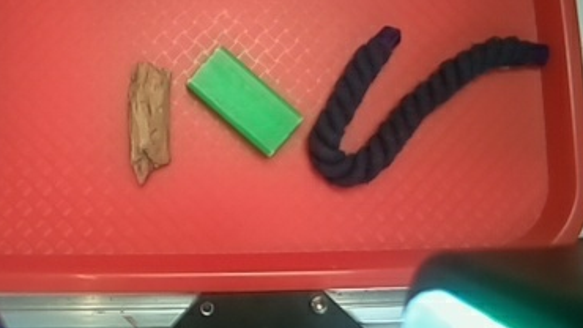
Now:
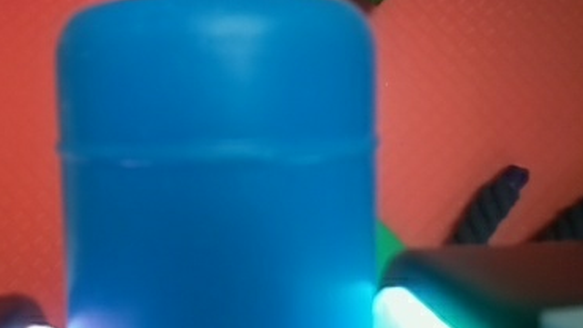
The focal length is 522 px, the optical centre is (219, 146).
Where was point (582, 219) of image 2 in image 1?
[452, 70]
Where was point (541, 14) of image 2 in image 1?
out of view
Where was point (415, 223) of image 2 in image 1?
[300, 86]
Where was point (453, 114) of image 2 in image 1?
out of view
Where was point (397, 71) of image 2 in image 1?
out of view
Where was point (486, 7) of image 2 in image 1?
out of view
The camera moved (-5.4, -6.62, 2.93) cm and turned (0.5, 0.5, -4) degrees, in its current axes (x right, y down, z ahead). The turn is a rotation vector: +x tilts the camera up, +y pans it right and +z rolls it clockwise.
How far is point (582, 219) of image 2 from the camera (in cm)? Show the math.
Same point in image 1: (452, 70)
Lens distortion: too large to triangulate
Depth by eye ≈ 25.6 cm
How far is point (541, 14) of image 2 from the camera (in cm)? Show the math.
Same point in image 1: out of view, so can't triangulate
Depth by eye ≈ 26.9 cm
